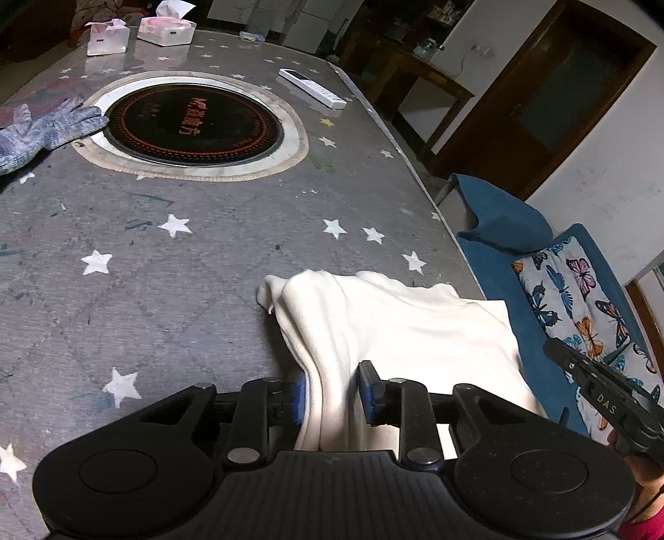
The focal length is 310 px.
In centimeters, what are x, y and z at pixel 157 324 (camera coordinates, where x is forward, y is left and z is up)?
(16.6, 10.7, -1.9)

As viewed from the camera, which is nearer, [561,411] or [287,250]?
[287,250]

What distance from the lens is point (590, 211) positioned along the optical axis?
3.956 ft

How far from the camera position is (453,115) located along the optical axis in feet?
6.633

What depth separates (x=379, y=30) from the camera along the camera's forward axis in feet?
9.692

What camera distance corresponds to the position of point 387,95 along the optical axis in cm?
277.8

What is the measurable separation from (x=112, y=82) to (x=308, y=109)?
32.4 centimetres

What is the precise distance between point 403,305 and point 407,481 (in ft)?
0.588

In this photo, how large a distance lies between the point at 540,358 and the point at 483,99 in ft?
6.279

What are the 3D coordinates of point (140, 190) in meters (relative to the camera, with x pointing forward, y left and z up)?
(0.213, 0.163, 0.086)

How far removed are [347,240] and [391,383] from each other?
194 millimetres

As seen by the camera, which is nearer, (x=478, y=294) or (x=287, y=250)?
(x=287, y=250)

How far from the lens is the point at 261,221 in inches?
9.94

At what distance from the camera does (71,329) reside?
13.4cm

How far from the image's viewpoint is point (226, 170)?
0.274 m

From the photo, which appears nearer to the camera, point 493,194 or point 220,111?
point 220,111

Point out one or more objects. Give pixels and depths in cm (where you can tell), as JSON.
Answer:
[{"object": "knitted glove", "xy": [45, 128]}, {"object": "white remote", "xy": [311, 87], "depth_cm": 47.7}, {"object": "round black hotplate", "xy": [192, 124], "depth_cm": 29.9}, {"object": "grey star-patterned table", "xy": [186, 258], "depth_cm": 20.1}, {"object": "cream-white garment", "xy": [407, 327], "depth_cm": 22.0}]

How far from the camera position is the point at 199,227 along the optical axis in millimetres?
221
